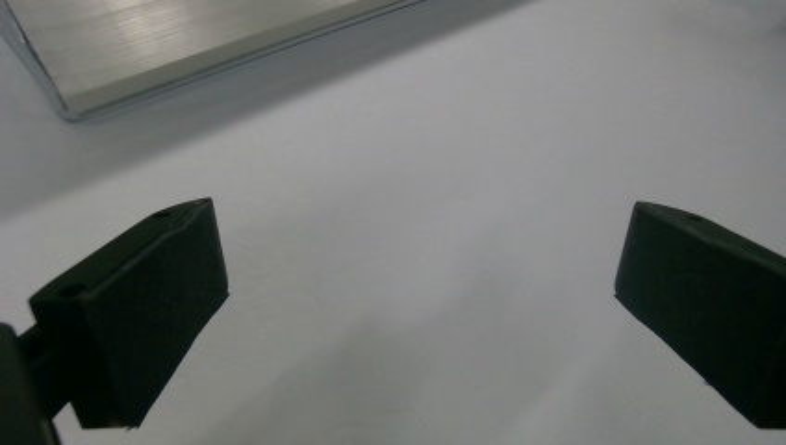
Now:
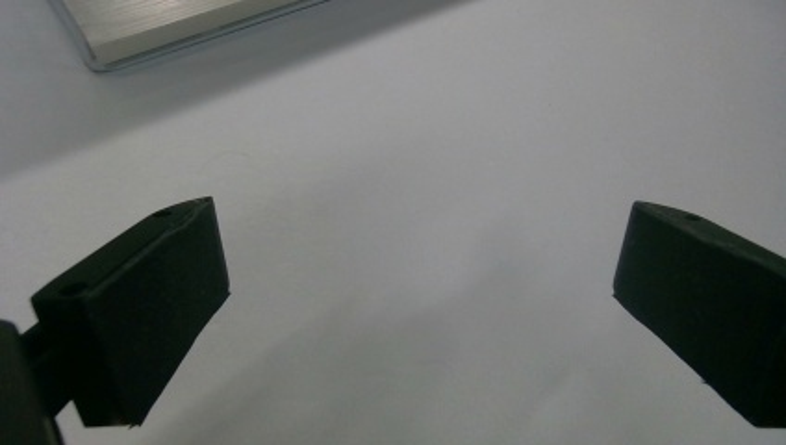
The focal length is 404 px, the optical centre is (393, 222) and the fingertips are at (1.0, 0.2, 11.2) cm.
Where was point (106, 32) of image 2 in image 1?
[79, 82]
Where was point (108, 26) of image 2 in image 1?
[81, 76]
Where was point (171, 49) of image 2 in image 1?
[145, 95]
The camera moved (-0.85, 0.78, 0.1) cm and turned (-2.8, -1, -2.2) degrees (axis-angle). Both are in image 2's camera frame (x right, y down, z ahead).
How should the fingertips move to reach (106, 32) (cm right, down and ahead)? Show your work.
Match in image 1: (79, 82)
Lens distortion: small
With the camera's turn undone = (79, 82) rotated by (2.8, 1, 2.2) degrees = (90, 50)
Parallax in y = 50 - 32 = 18 px
Pixels from centre = 50 - 222 = -172 px
Depth = (focal length * move down - pixels from centre * move ahead) / parallax = (404 * 0.78 - (-172) * 0.1) / 18 = (315.12 - (-17.2)) / 18 = 332.32 / 18 = 18.5 cm
Right of the camera ≈ -13.3 cm
Down from the camera ≈ -8.8 cm
From the fingertips = (right, down, depth) - fingertips = (-13.3, -8.8, 18.5) - (1.0, 0.2, 11.2) = (-14.3, -9.0, 7.3) cm
Between the fingers? no
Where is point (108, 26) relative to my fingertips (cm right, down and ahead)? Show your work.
Match in image 1: (81, 76)
Lens distortion: small
With the camera's turn undone = (81, 76) rotated by (2.8, 1, 2.2) degrees = (92, 43)
Parallax in y = 43 - 26 = 17 px
Pixels from centre = 43 - 222 = -179 px
Depth = (focal length * move down - pixels from centre * move ahead) / parallax = (404 * 0.78 - (-179) * 0.1) / 17 = (315.12 - (-17.9)) / 17 = 333.02 / 17 = 19.6 cm
Right of the camera ≈ -14.0 cm
Down from the camera ≈ -9.6 cm
From the fingertips = (right, down, depth) - fingertips = (-14.0, -9.6, 19.6) - (1.0, 0.2, 11.2) = (-15.0, -9.8, 8.4) cm
Between the fingers? no
